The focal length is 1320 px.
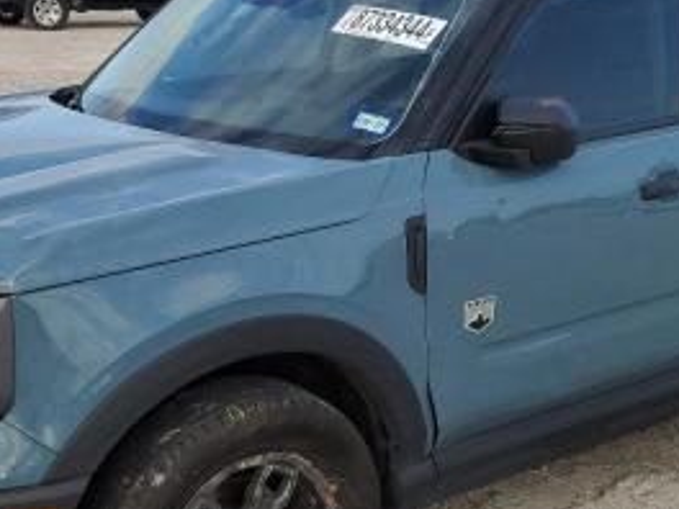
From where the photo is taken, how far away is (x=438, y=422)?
11.1 ft

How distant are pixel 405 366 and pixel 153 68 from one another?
1.43 meters

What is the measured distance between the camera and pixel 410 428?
330 cm

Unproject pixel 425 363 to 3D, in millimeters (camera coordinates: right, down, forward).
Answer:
(216, 274, 3292)

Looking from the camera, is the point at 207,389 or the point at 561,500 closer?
the point at 207,389

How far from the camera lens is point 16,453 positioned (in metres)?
2.65

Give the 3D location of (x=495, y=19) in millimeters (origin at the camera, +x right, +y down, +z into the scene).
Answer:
(409, -617, 3484)

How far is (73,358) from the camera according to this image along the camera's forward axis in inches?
106

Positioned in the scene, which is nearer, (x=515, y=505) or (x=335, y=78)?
(x=335, y=78)

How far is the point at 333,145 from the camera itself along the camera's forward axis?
3342 millimetres

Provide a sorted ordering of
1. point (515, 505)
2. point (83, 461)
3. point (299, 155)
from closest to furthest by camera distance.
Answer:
point (83, 461) → point (299, 155) → point (515, 505)

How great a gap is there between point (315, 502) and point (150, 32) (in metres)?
1.88

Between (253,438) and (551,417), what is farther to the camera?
(551,417)

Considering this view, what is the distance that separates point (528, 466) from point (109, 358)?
4.65 ft

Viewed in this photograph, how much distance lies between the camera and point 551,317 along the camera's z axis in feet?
11.7

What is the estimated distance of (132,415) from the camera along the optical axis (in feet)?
9.08

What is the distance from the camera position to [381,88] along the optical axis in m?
3.45

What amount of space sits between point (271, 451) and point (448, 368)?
56 centimetres

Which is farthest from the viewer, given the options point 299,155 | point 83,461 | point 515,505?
point 515,505

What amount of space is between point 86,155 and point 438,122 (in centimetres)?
90

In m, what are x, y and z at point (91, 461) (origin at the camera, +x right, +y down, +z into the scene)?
(-0.52, 0.43, 2.73)

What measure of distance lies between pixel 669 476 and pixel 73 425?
245cm

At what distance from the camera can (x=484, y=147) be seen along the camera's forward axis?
3.32 meters
